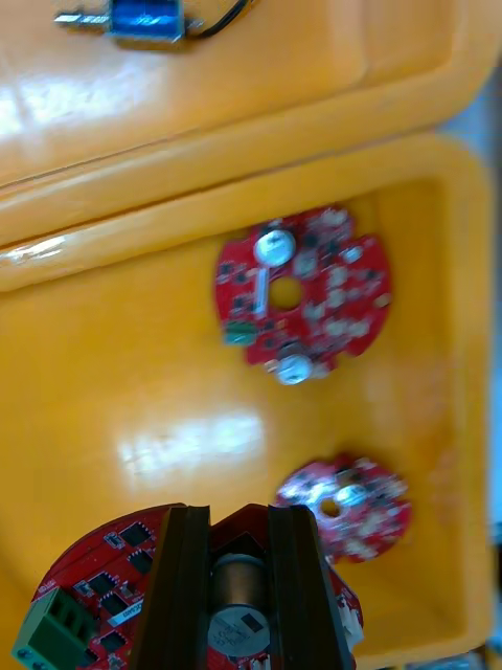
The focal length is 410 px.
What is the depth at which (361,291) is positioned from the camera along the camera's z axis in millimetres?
206

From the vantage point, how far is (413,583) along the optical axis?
28.0 centimetres

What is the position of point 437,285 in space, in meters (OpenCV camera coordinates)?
(0.078, -0.016, 0.162)

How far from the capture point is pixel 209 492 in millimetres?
275

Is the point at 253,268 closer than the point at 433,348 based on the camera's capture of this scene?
No

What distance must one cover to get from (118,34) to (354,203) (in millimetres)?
122

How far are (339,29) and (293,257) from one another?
0.099m

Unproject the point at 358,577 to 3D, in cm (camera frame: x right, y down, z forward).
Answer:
(8.4, 18.0, 29.0)

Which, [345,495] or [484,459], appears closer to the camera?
[484,459]

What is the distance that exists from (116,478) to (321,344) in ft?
0.527

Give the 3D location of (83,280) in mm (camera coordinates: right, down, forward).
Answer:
(-82, -23, 213)

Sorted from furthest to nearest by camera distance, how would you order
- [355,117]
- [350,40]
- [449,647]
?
[449,647] > [350,40] > [355,117]

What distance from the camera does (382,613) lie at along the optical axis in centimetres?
27.0

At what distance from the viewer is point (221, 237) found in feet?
0.679

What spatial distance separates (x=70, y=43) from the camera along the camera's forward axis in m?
0.171

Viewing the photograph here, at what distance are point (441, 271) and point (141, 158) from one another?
0.380ft

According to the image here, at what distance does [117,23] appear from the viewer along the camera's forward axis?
0.160 metres

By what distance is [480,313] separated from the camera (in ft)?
0.518

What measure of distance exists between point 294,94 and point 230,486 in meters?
0.231

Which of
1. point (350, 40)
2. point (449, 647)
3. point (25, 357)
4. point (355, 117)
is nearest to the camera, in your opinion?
point (355, 117)

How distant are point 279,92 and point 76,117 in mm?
92

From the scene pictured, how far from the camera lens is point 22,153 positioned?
188 millimetres

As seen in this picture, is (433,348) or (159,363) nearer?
(433,348)
